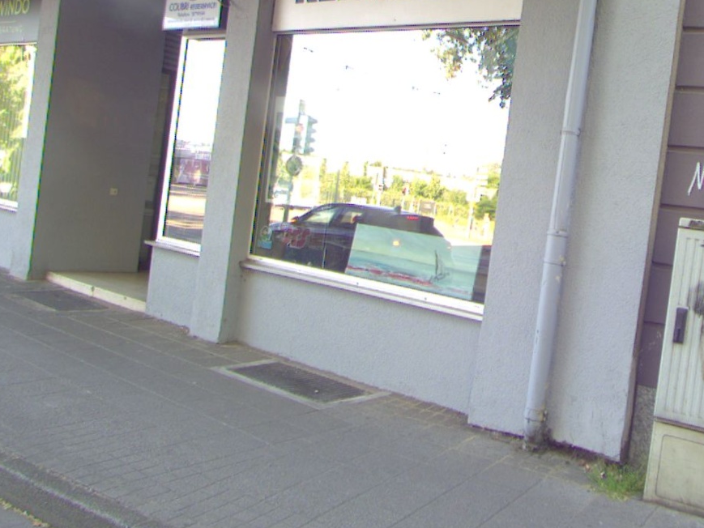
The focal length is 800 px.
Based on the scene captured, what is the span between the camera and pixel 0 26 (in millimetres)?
10214

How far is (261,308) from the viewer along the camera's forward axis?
6.63m

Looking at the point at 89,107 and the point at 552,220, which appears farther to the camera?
the point at 89,107

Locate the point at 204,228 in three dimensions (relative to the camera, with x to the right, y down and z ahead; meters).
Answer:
(-1.20, -0.29, 6.96)

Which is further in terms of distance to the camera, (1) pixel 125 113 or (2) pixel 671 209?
(1) pixel 125 113

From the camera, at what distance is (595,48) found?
4361 millimetres

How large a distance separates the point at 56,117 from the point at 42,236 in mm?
1222

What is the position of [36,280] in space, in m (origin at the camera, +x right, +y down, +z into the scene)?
(-3.30, 0.16, 9.20)

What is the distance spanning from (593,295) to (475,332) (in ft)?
3.25

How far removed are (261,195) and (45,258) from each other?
3.53m

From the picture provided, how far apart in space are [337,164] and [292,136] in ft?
8.53

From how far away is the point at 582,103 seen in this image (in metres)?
4.33

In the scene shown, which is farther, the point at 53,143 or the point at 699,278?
the point at 53,143

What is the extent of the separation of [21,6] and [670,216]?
838cm

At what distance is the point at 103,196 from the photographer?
31.4 ft

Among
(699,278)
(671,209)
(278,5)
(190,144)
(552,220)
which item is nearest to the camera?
(699,278)

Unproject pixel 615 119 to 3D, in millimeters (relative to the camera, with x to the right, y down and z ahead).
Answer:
(1463, -774, 4269)

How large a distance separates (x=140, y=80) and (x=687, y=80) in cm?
708

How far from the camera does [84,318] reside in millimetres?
7468

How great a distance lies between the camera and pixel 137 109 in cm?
969

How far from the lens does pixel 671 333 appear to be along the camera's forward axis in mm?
3786

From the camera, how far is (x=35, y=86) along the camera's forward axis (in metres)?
9.14

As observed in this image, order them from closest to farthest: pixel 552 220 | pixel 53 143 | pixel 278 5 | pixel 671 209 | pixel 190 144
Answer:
pixel 671 209 < pixel 552 220 < pixel 278 5 < pixel 190 144 < pixel 53 143
